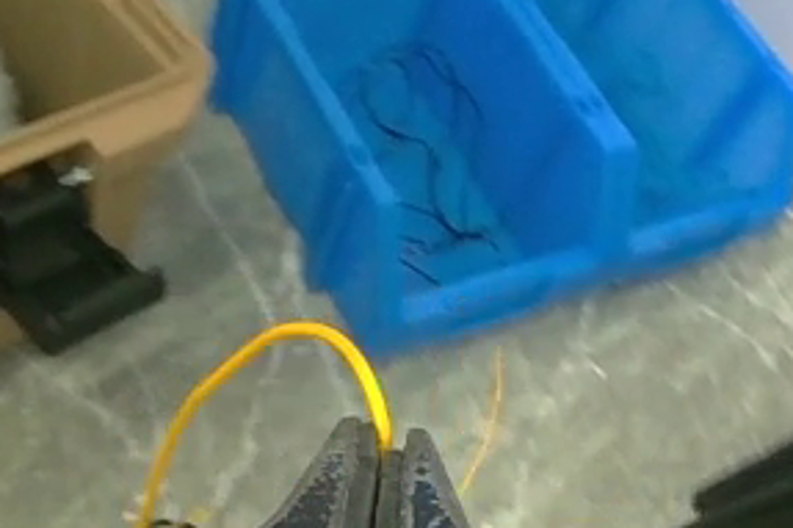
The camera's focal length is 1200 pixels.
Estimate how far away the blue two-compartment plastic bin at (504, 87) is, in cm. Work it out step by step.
Actual span ≈ 31.4 cm
Edge pixels: (257, 157), (730, 3)
Apparent span = √((730 − 257)² + (157 − 3)²) = 497 px
Depth = focal length × actual span / apparent span = 1200 × 31.4 / 497 = 75.8 cm
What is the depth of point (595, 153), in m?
0.65
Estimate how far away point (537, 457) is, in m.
0.65
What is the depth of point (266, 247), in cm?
67.7
